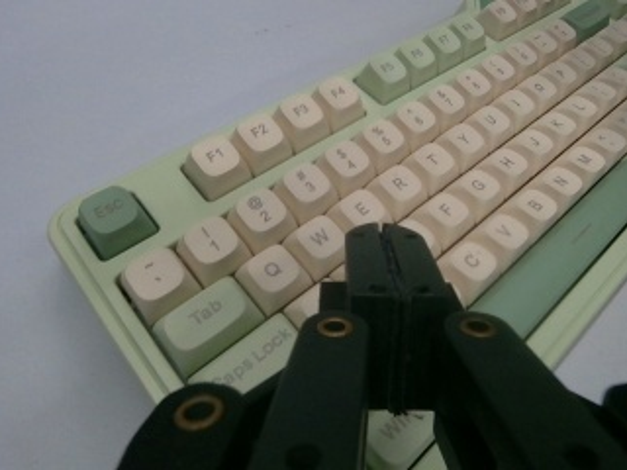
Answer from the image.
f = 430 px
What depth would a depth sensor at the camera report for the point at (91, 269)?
13.3 cm
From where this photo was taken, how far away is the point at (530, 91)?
18.8 cm
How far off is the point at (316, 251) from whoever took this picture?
13.6 cm
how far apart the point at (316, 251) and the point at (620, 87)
17.4 cm
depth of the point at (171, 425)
5.7 cm
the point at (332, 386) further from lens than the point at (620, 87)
no
